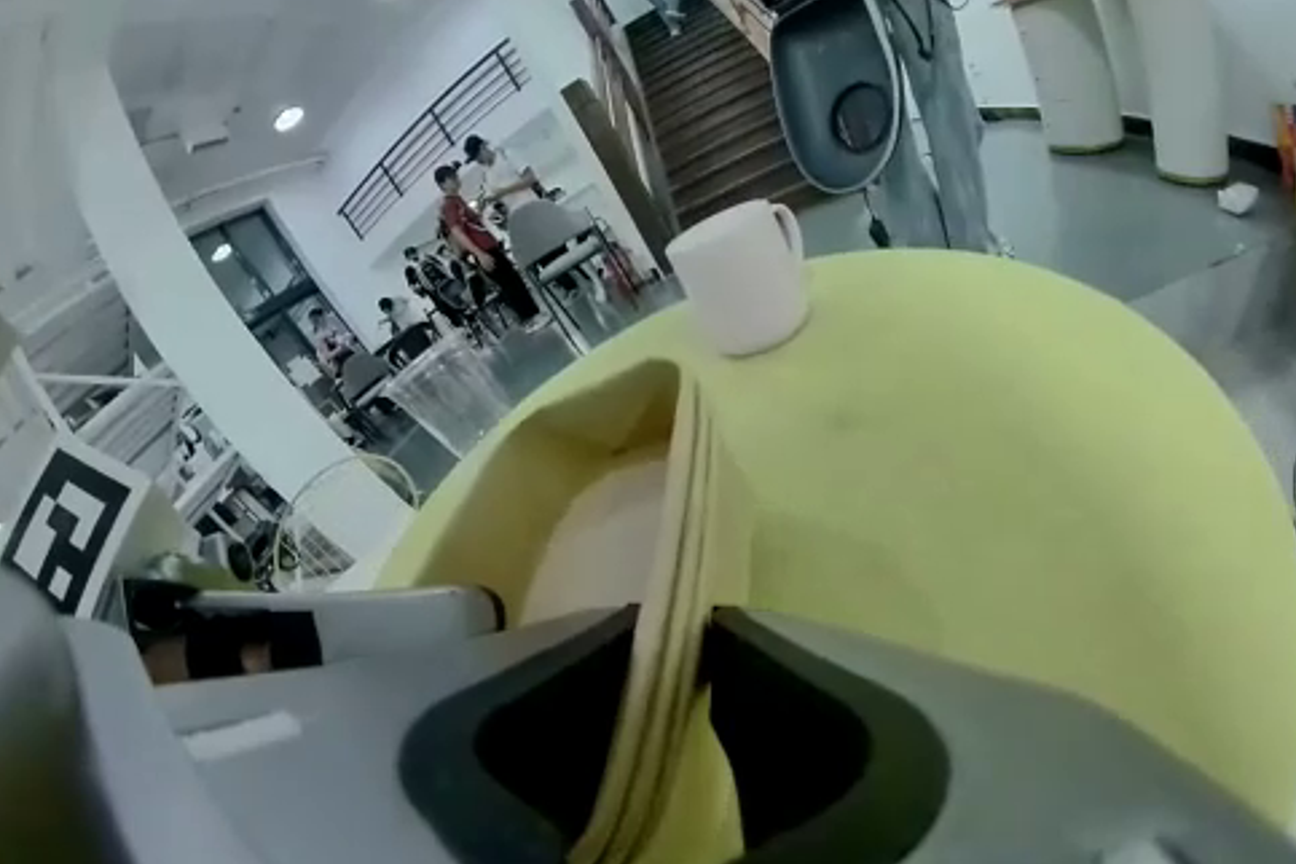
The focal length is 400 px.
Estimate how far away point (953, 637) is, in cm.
10.0
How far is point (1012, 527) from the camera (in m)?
0.115
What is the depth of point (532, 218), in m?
1.825
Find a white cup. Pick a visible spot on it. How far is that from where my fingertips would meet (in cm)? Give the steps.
Where the fingertips would meet: at (663, 600), depth ≈ 10.7 cm
White cup: at (736, 264), depth ≈ 25.6 cm
Ahead = object depth − fingertip depth = 25.6 − 10.7 = 14.9 cm
Right of the fingertips ≈ 3.8 cm
Down from the fingertips ≈ -14.8 cm
Total distance = √(ahead² + right² + down²) = √(14.9² + 3.8² + (-14.8)²) = 21.3 cm
